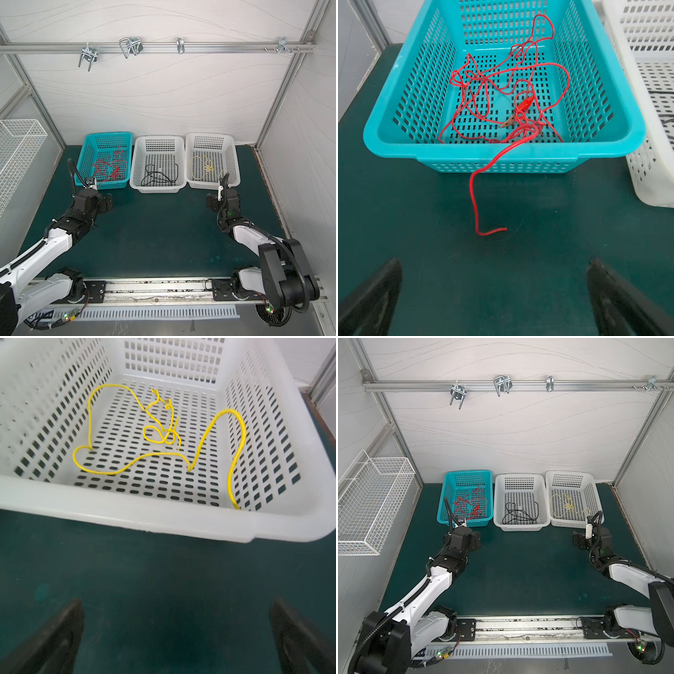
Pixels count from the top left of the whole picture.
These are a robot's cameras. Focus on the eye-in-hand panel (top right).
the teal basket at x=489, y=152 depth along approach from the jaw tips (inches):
3.4
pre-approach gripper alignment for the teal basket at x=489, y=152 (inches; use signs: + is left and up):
[+0.1, +0.8]
